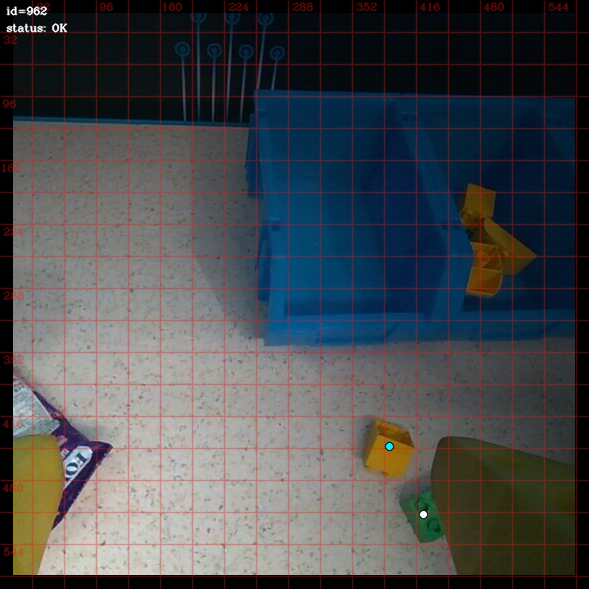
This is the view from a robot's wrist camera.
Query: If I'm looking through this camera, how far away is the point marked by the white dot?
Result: Around 34.9cm
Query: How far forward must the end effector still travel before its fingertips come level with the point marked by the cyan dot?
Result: Around 20.4cm
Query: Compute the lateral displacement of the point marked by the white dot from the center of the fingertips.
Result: Right: 13.8cm
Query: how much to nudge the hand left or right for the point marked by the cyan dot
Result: Right: 11.6cm
